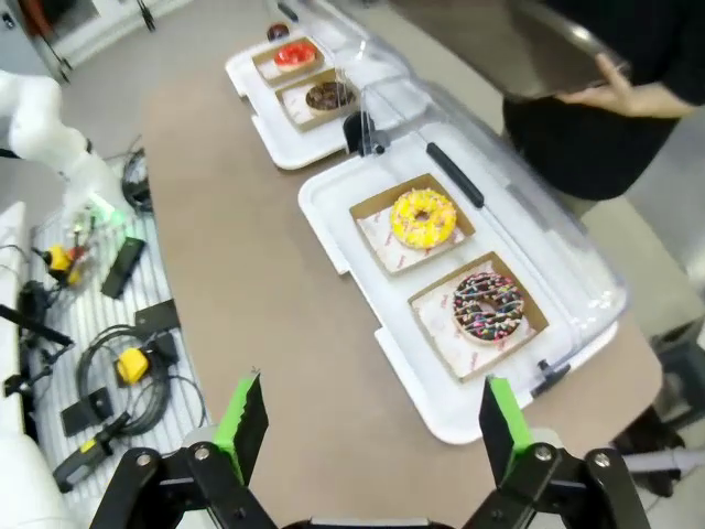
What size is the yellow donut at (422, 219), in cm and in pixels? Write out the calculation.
Physical size ≈ 9.4 cm
Edges: (390, 218), (455, 218)
Apparent size = 455 − 390 = 65 px
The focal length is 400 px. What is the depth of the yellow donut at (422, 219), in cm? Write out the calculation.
Depth = focal length × physical size ÷ apparent size = 400 × 9.4 ÷ 65 = 57.8 cm
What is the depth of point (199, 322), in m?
0.57
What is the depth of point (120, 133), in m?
2.16
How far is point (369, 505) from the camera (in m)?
0.43
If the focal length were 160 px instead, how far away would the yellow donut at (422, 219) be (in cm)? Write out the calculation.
Depth = focal length × physical size ÷ apparent size = 160 × 9.4 ÷ 65 = 23.1 cm
